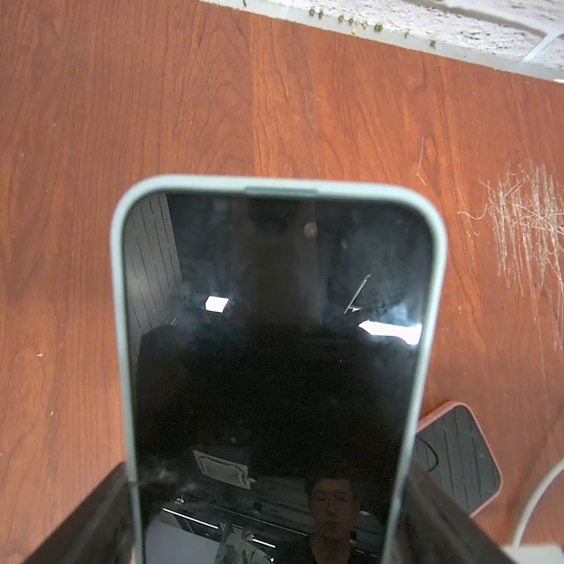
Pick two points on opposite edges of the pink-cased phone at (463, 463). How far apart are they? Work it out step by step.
Real size: about 8.3 cm
Edges: (429, 414), (490, 502)
Size in the image = sqrt((490 - 429)^2 + (502 - 414)^2) = 107 px
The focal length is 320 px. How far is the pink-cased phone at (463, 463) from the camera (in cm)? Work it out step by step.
Depth = focal length * real size / size in the image = 320 * 8.3 / 107 = 24.8 cm
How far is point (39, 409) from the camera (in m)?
0.20
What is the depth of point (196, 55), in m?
0.27
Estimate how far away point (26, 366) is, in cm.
20.2
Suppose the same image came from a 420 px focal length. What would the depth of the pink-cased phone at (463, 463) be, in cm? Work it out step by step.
Depth = focal length * real size / size in the image = 420 * 8.3 / 107 = 32.6 cm
